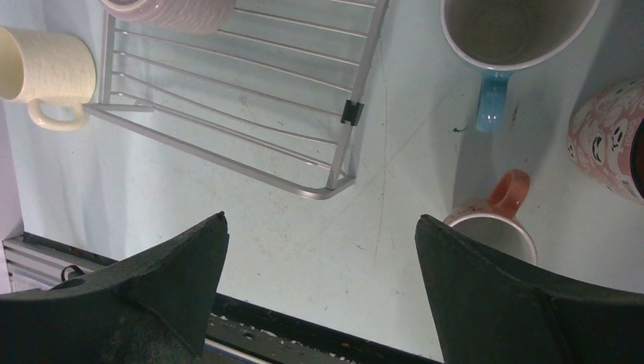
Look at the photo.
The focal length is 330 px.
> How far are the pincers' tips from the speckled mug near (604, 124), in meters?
It measures 0.193 m.
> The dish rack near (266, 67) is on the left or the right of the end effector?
Left, that's it.
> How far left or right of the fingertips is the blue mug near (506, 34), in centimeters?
Around 15.3 cm to the right.
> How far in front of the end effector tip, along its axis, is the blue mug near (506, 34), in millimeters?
Approximately 184 mm.
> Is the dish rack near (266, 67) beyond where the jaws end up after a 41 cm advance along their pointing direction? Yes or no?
No.
